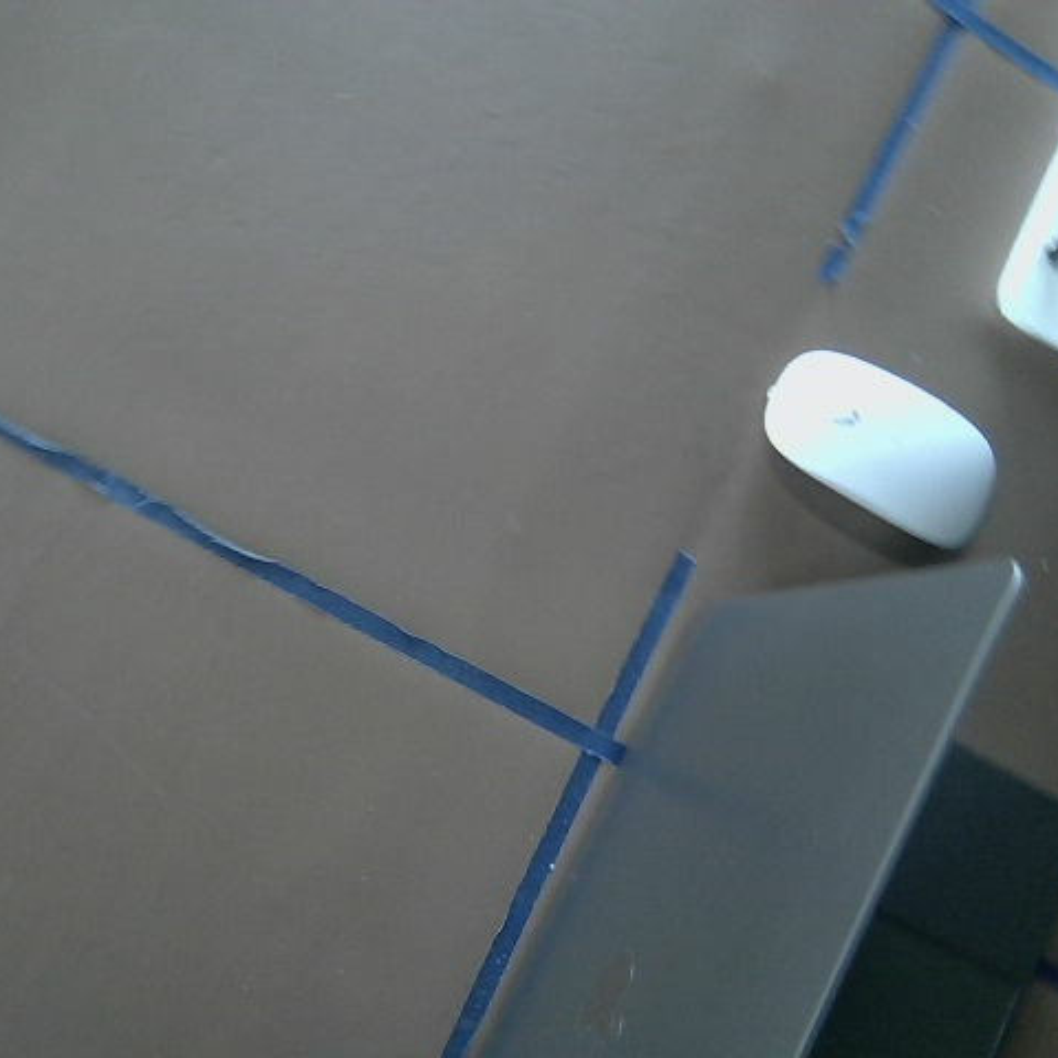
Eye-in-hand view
Q: How long is the mouse near (871,435) at its longest point?
[A] 17 centimeters [B] 11 centimeters [C] 7 centimeters
A: [B] 11 centimeters
Q: Tell me the width of the mouse near (871,435) in the real world.
[A] 3 centimeters [B] 2 centimeters [C] 6 centimeters [D] 4 centimeters
A: [C] 6 centimeters
